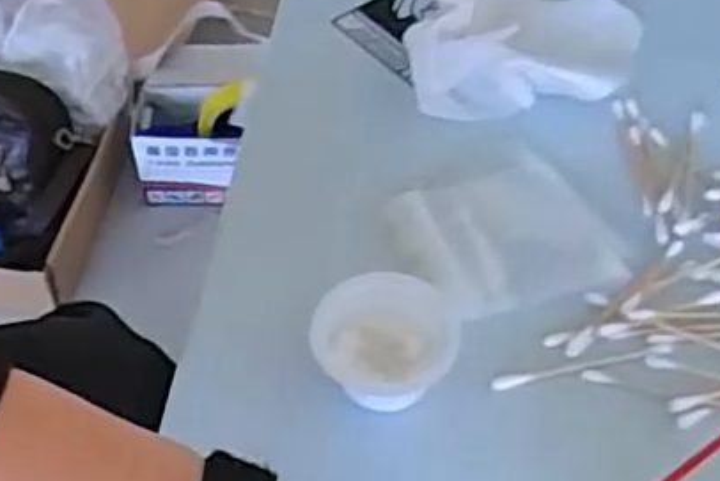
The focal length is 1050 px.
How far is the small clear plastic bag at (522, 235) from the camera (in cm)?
45.1
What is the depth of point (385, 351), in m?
0.391
